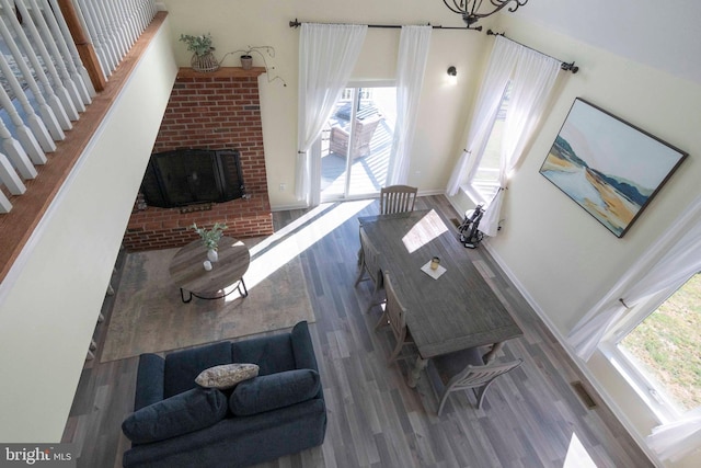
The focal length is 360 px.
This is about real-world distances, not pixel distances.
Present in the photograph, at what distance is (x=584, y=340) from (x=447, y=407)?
5.17ft

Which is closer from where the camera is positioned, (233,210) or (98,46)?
(98,46)

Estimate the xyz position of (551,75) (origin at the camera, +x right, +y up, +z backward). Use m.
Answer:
(2.08, 1.64, -3.73)

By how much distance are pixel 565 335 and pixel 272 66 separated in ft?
14.8

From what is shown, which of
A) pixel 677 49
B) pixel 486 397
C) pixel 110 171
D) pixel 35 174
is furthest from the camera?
pixel 486 397

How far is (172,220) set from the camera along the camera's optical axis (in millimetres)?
4609

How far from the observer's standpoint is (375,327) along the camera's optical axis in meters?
4.02

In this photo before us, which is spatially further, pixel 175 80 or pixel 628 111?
pixel 175 80

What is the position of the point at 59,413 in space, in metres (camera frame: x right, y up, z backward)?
(-1.06, -0.65, -1.31)

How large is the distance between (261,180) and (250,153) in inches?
16.3

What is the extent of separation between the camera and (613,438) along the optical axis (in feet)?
11.0

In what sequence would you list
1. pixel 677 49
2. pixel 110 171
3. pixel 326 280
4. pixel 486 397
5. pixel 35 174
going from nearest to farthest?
pixel 35 174 → pixel 110 171 → pixel 677 49 → pixel 486 397 → pixel 326 280

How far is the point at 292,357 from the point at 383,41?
372 cm

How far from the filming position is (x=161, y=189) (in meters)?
4.66

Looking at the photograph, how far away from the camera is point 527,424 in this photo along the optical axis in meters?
3.40

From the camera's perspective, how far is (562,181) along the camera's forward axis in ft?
12.6

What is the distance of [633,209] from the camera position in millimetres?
3148

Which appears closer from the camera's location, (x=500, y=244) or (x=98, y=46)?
(x=98, y=46)

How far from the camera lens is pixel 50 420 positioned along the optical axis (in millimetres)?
1246

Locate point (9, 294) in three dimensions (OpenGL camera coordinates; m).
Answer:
(-0.97, -0.17, -1.03)

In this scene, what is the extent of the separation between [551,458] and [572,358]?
3.84ft

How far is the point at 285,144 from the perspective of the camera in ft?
15.8

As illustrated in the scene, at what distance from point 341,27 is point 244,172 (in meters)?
2.16
